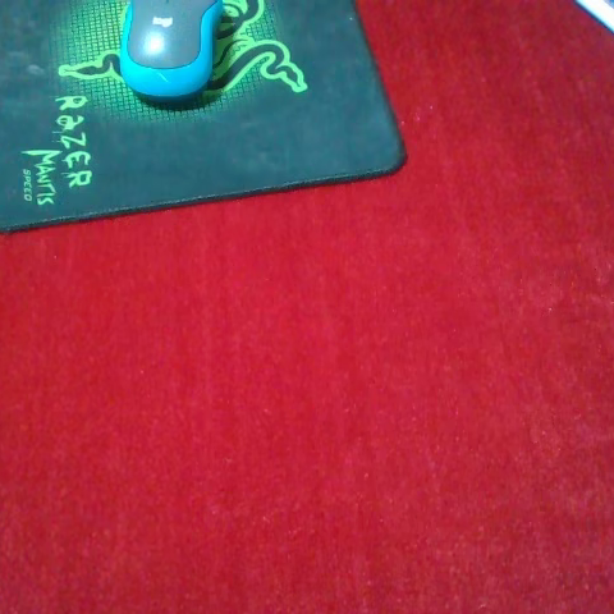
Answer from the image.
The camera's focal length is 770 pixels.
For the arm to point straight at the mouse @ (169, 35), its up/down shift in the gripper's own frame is 1.8 inches up.
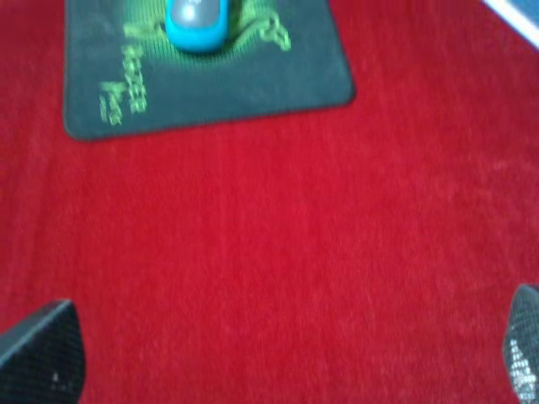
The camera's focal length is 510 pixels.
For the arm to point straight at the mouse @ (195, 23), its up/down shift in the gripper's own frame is 1.8 inches up.
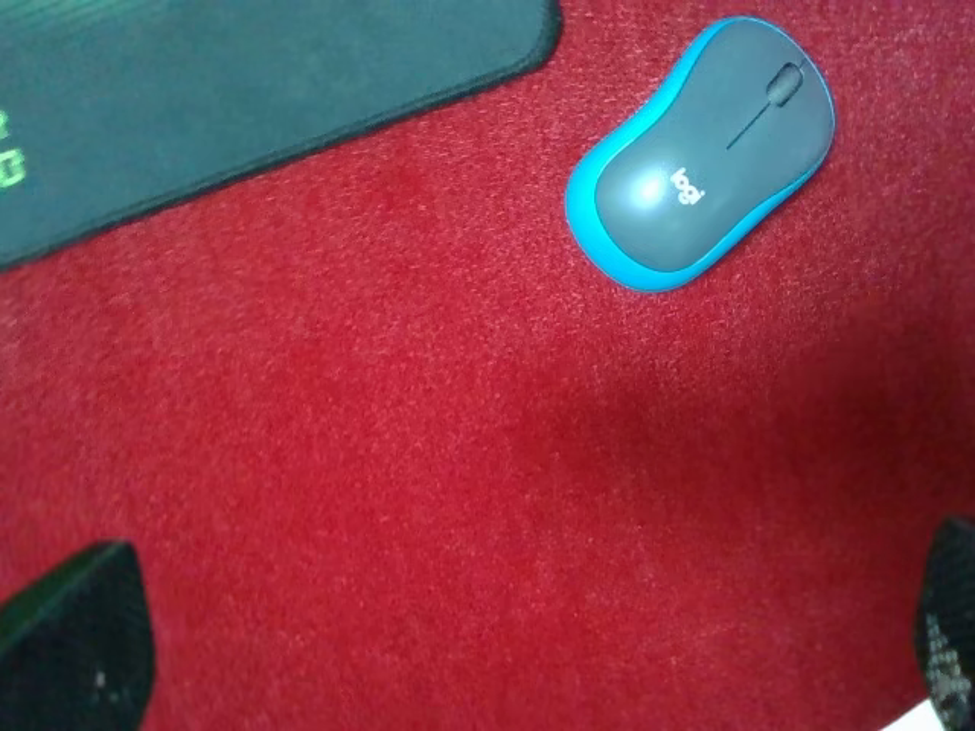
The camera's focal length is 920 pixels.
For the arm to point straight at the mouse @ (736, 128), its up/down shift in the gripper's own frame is 1.3 inches up.
